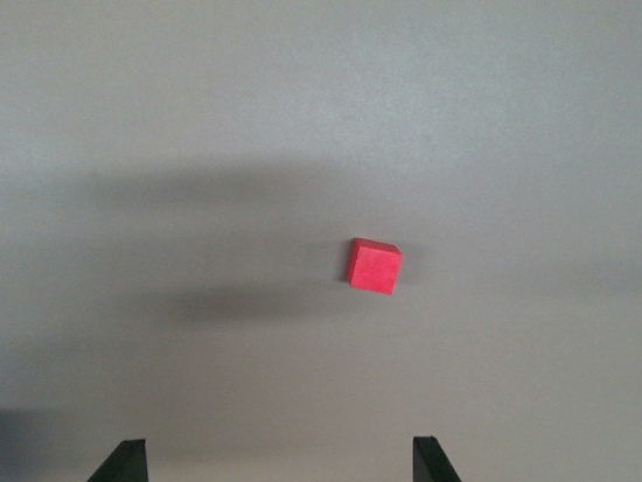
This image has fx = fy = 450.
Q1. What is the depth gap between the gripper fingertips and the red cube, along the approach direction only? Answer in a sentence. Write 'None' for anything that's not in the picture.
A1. Projected onto the approach axis, the distance from the fingertips to the red cube comes to 8.0 inches.

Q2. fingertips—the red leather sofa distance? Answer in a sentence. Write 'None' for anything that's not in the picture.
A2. None

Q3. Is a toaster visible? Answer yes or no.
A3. no

